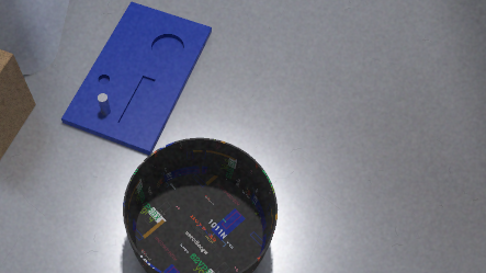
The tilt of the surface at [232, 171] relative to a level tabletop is 85°.
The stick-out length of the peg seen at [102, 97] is 3.0 centimeters.
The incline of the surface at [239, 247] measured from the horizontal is 0°.
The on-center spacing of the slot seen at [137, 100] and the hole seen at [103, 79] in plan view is 5.0 centimeters.
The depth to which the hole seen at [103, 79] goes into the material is 0.7 centimeters.
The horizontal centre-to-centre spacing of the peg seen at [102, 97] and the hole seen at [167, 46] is 11.5 centimeters.
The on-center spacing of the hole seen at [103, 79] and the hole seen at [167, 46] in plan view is 8.9 centimeters.
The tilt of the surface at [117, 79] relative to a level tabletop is 0°.
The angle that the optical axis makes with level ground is 61°.
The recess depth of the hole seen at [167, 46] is 0.8 centimeters.
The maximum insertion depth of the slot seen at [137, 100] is 0.5 centimeters.
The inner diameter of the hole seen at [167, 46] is 4.0 centimeters.
